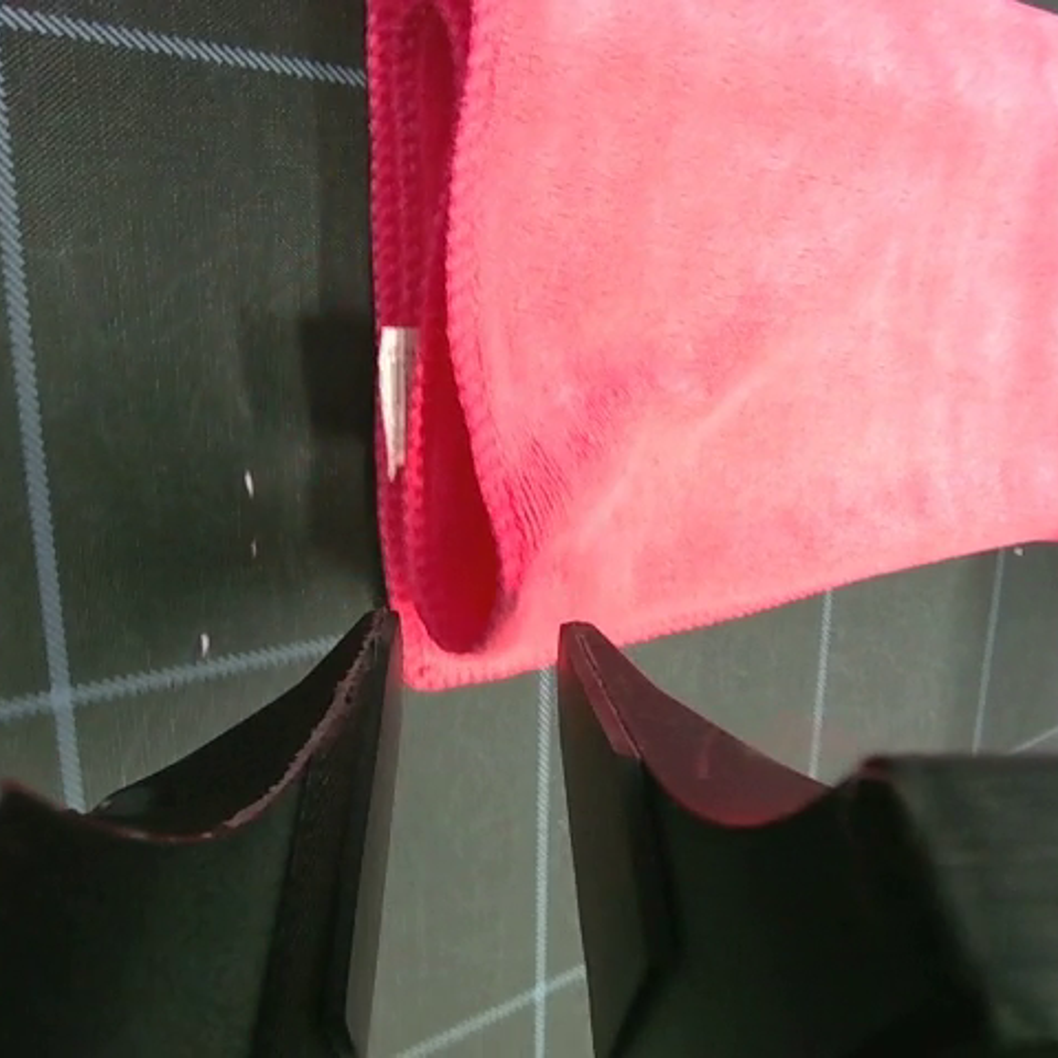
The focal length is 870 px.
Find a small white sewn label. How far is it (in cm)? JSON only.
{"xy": [395, 340], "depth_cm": 15.4}
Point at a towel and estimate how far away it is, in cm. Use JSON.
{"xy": [776, 303], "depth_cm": 20.3}
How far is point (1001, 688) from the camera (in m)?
0.345
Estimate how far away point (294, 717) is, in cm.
10.1
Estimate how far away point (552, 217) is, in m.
0.164
